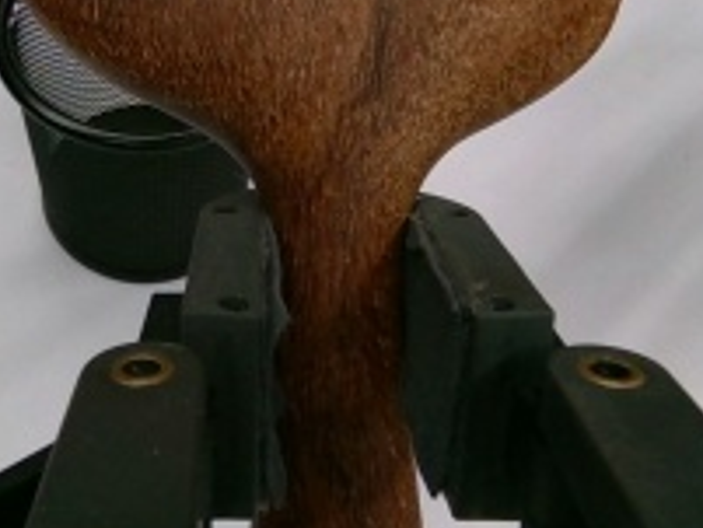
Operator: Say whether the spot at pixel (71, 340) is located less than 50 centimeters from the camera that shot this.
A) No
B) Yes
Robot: B
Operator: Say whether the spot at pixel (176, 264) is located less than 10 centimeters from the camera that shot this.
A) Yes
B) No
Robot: B
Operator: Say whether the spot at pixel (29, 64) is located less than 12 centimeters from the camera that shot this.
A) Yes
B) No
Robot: B
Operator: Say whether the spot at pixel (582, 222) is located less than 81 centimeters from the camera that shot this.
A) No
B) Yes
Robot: B
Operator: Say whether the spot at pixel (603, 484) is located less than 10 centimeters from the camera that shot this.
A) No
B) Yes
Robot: B
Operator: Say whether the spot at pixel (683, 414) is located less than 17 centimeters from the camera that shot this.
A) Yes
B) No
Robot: A
